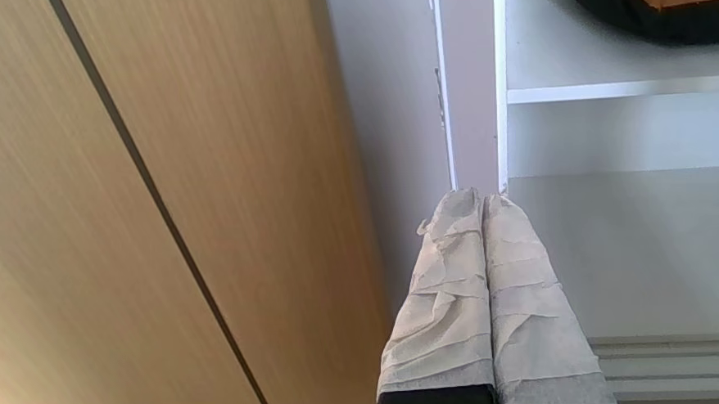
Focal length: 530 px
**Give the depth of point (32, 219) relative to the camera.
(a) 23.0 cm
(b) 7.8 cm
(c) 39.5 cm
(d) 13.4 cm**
(c) 39.5 cm

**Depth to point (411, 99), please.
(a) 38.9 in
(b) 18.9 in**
(b) 18.9 in

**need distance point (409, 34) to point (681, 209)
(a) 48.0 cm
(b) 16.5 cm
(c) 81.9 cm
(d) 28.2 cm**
(c) 81.9 cm

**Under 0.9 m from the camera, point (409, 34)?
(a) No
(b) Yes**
(b) Yes

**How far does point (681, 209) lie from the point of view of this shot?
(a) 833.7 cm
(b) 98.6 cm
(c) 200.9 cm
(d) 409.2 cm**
(b) 98.6 cm

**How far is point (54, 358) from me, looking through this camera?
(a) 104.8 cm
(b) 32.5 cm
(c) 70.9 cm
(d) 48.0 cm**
(d) 48.0 cm

